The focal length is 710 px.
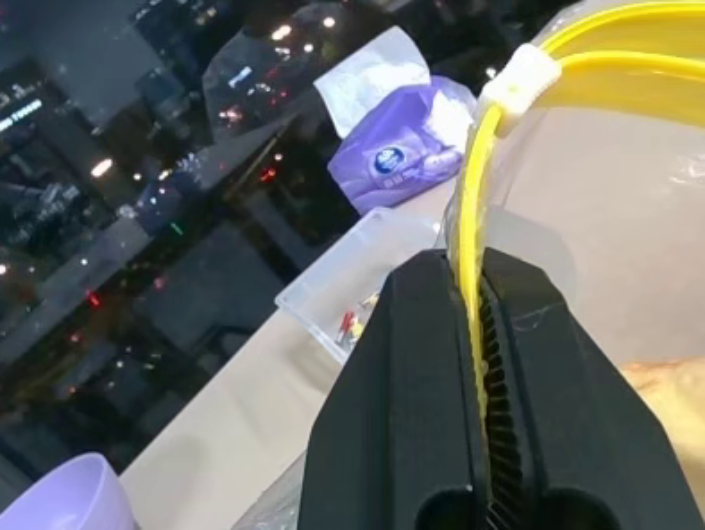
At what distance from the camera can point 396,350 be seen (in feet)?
0.236

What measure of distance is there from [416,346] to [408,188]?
1.740ft

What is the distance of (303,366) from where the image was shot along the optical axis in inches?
19.23

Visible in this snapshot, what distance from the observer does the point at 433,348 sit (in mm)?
72

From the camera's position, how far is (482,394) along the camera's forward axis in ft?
0.244

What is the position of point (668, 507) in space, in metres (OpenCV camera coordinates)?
(0.027, 0.021, 0.060)

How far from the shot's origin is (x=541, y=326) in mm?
74

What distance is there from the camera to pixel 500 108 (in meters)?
0.093

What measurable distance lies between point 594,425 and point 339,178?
572 millimetres

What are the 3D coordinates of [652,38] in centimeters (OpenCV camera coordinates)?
(4.9, -3.7, 11.1)

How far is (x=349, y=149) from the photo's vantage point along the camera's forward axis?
604mm

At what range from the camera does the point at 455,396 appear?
0.068 m

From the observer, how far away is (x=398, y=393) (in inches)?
2.66

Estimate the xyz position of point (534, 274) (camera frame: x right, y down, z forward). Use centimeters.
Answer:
(2.2, 0.1, 8.3)

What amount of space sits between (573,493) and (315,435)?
2.4 centimetres

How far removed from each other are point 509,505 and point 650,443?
14mm
